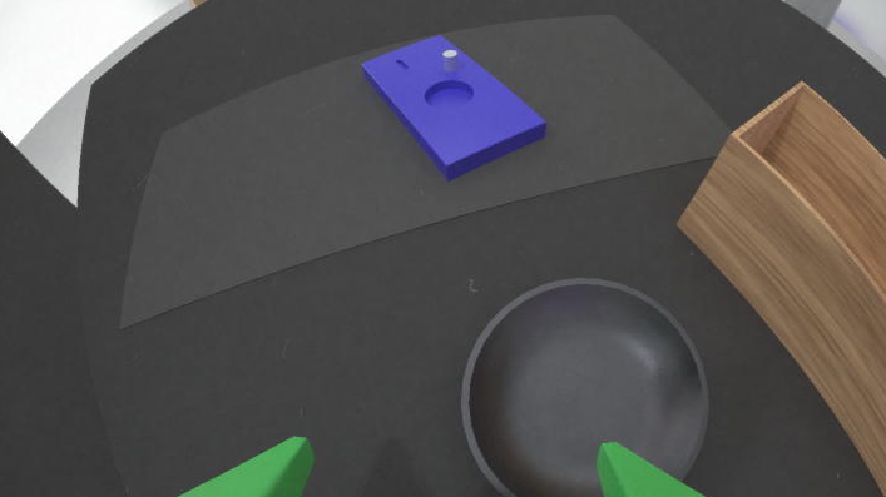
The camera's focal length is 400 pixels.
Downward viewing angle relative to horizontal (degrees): 58 degrees
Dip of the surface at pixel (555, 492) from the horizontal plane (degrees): 39 degrees
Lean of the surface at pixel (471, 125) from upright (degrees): 90 degrees
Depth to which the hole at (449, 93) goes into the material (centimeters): 0.7 cm
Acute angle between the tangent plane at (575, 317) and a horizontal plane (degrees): 35 degrees
